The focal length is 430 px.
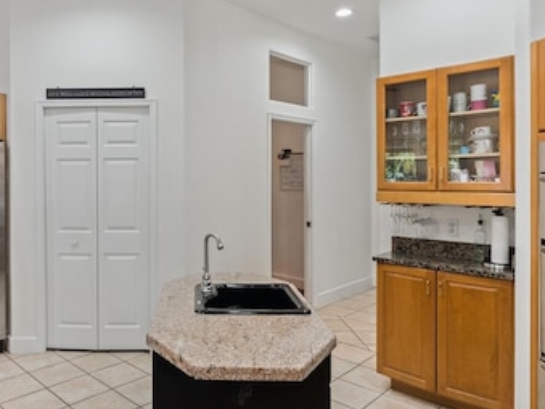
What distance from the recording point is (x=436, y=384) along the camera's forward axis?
10.1 ft

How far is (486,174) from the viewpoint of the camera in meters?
3.07

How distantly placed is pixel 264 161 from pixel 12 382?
292 cm

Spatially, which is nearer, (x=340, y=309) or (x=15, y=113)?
(x=15, y=113)

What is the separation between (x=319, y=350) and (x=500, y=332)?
69.7 inches

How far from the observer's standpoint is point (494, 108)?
303cm

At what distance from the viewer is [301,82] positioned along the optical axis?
16.9 ft

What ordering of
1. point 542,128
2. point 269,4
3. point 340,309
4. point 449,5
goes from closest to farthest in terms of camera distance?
point 542,128 → point 449,5 → point 269,4 → point 340,309

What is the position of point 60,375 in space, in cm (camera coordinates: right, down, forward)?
(-162, 130, 311)

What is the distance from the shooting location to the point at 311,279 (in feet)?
16.8

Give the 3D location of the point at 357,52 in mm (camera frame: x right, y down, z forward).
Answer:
(1037, -1971, 5806)

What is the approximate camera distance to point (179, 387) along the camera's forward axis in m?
1.61

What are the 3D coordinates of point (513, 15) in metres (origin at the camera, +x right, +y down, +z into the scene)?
(1.43, -1.16, 2.93)

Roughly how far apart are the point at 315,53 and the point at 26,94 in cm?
322

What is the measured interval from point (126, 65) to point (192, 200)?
4.26ft

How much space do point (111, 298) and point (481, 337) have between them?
8.79 ft

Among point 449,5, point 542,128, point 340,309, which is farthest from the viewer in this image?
point 340,309

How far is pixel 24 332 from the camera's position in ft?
11.4

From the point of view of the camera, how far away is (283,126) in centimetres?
568

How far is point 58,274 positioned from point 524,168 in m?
3.40

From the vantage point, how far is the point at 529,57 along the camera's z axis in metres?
2.62

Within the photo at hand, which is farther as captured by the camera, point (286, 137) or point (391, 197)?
point (286, 137)
